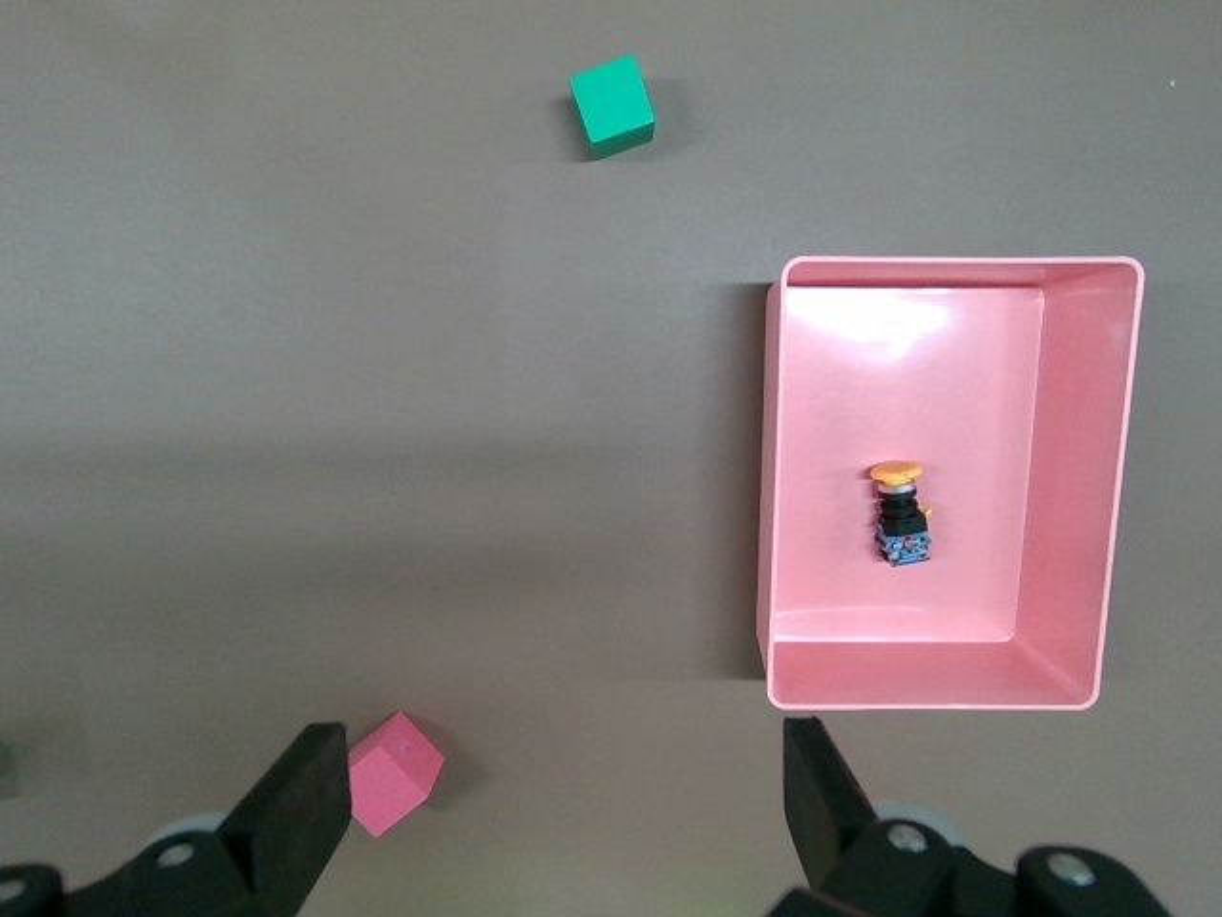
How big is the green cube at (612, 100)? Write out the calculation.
Actual size ≈ 5.8 cm
Endpoints: (601, 66), (627, 147)
Apparent size = √((627 − 601)² + (147 − 66)²) = 85 px
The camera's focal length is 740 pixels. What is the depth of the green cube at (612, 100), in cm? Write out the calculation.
Distance from the camera = focal length × actual size / apparent size = 740 × 5.8 / 85 = 50.5 cm
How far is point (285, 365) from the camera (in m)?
0.606
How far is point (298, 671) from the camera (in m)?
0.648
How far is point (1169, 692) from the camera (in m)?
0.635
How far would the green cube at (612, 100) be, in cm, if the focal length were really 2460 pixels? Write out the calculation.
Distance from the camera = focal length × actual size / apparent size = 2460 × 5.8 / 85 = 167.9 cm
